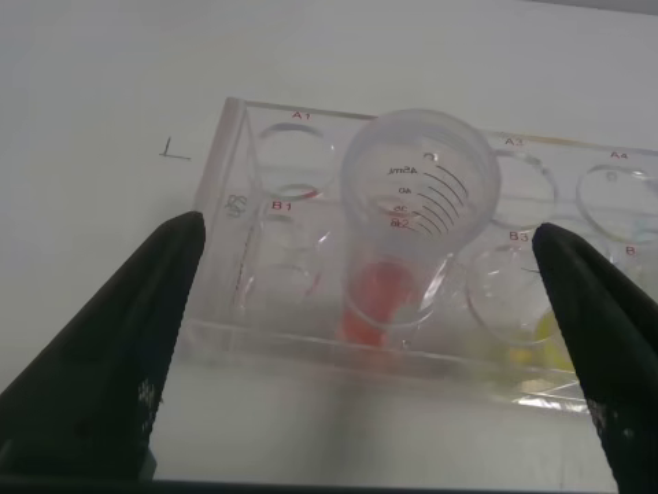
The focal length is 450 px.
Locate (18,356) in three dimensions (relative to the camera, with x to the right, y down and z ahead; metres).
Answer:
(-0.130, 0.045, 0.184)

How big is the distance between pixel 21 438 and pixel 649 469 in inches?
3.93

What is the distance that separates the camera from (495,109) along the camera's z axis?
0.25 metres

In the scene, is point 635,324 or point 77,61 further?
point 77,61

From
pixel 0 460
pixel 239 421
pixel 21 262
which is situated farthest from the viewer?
pixel 21 262

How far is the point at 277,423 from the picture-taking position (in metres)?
0.17

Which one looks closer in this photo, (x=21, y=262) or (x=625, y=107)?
(x=21, y=262)

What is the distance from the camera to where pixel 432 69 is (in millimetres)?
264

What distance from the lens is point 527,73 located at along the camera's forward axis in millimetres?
266

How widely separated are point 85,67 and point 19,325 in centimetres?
15.3

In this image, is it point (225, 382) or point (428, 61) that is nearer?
point (225, 382)

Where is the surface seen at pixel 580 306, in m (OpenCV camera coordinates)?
(0.055, 0.013, 0.097)

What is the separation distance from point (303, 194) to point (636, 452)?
6.67 inches

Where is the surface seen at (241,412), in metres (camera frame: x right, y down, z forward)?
(-0.035, 0.066, 0.177)

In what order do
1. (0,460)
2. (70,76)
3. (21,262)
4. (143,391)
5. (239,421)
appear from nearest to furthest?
(0,460) → (143,391) → (239,421) → (21,262) → (70,76)

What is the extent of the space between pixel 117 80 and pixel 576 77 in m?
0.27

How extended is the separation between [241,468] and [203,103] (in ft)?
0.61

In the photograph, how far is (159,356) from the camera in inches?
3.54

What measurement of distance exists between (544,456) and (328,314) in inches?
4.02

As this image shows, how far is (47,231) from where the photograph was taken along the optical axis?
0.690 ft

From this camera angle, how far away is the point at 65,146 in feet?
0.76

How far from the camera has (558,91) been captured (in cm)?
26.0

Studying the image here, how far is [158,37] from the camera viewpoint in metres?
0.27
